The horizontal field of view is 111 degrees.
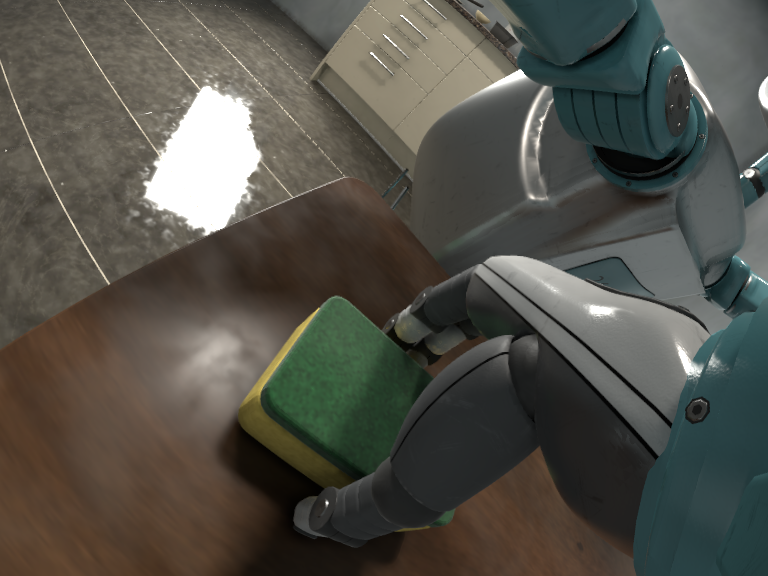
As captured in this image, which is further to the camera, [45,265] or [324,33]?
[324,33]

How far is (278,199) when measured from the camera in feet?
4.626

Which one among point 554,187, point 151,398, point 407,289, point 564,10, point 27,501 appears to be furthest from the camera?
point 554,187

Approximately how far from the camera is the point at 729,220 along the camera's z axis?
0.986 ft

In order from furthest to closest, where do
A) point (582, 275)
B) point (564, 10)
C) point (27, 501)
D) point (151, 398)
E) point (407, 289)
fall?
point (582, 275) > point (407, 289) > point (564, 10) > point (151, 398) > point (27, 501)

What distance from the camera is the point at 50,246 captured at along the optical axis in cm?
75.1

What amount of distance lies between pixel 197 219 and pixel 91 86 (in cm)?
73.5

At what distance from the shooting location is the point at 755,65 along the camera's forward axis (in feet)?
4.438

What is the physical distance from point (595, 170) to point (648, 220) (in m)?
0.071

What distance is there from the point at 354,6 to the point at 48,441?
3.042 m

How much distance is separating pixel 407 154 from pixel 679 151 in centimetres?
202.8

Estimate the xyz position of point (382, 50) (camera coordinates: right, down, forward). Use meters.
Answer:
(-0.008, -1.285, 1.874)

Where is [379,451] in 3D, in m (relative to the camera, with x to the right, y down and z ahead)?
(-0.002, 0.061, 0.140)

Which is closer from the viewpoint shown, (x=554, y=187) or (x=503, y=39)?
(x=554, y=187)

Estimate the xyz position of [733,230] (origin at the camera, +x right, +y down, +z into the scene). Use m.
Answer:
(0.383, -0.063, 0.311)

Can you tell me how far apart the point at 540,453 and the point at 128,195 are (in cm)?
120.4

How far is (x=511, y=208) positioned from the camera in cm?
37.2

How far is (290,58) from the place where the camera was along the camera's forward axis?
212.8 cm

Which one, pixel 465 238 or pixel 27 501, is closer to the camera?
pixel 27 501

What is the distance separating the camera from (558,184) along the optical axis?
34.4cm

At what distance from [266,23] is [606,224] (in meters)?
2.776

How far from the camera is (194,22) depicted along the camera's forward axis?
5.512 feet

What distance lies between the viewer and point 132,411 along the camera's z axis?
0.382 ft
